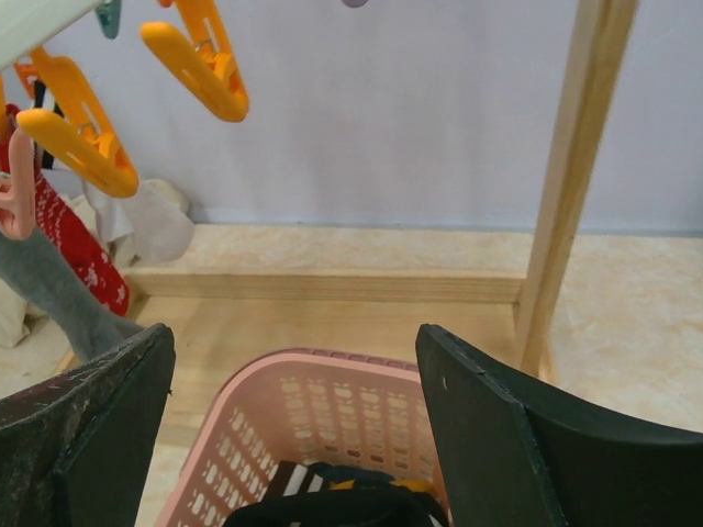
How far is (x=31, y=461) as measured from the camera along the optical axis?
2.62 inches

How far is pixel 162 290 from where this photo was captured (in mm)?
680

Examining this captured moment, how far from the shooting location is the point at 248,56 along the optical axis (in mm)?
637

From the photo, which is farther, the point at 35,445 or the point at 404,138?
the point at 404,138

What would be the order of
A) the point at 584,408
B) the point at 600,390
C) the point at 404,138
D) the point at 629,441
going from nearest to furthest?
the point at 629,441 < the point at 584,408 < the point at 600,390 < the point at 404,138

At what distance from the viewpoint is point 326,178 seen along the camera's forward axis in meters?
0.748

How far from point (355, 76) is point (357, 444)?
0.458 m

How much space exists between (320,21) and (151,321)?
1.515 feet

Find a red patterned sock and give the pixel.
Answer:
(80,253)

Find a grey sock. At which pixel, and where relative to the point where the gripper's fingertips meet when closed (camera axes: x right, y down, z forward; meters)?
[53, 291], offset (-0.217, 0.001, 0.205)

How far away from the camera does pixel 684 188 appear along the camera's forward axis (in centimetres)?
65.6

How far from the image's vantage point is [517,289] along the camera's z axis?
59.1 cm

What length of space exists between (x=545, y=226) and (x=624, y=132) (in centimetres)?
34.5

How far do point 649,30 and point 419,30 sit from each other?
0.812 feet

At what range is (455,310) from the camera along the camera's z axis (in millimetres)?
610

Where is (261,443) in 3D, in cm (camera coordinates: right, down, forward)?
(-7.8, 15.6, 40.6)

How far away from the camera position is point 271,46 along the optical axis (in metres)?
0.623

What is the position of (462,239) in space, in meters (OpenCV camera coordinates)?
(0.161, -0.035, 0.713)

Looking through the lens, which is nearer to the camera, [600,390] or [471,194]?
[600,390]
